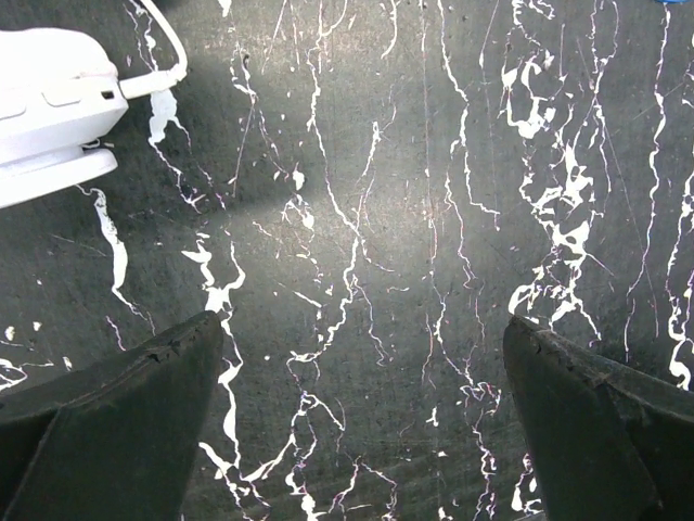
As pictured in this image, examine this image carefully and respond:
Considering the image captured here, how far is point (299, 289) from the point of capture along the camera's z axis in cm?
25.7

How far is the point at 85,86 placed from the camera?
152 mm

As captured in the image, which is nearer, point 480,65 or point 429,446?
point 480,65

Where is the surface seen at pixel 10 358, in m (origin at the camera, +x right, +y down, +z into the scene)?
(-0.162, 0.047, 0.231)

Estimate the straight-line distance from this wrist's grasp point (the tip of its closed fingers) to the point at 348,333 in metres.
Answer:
0.127

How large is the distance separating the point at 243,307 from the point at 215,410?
0.215 feet

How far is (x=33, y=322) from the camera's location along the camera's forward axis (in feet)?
0.747

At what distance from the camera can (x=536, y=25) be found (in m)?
0.240

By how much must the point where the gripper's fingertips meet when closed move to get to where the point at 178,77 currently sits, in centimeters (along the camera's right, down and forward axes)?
(-6.6, -8.5, 2.4)

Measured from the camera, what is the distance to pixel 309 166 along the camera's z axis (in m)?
0.235

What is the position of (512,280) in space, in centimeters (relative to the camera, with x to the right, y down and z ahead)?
(10.4, 1.3, 29.1)

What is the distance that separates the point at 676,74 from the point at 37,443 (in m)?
0.344

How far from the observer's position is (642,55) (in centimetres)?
26.1

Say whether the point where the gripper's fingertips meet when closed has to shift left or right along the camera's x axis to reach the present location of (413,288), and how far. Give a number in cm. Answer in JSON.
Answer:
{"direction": "right", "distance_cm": 3.5}

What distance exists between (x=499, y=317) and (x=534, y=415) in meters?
0.187

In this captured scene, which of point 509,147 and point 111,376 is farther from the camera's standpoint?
point 509,147

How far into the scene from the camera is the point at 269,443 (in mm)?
286

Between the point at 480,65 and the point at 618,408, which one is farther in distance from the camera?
the point at 480,65

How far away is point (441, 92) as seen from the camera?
0.786 ft

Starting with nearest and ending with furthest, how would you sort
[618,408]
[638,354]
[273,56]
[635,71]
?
[618,408] → [273,56] → [635,71] → [638,354]

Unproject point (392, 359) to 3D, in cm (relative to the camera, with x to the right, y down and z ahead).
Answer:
(2.8, 6.1, 28.8)

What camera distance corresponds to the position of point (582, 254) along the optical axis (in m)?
0.298

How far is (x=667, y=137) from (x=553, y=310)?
130 mm

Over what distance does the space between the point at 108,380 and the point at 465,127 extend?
0.214m

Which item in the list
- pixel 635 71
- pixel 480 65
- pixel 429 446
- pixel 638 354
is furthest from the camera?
pixel 638 354

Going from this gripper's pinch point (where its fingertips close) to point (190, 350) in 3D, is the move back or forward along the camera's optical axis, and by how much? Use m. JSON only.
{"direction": "back", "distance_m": 0.026}

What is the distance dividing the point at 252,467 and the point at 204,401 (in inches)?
6.98
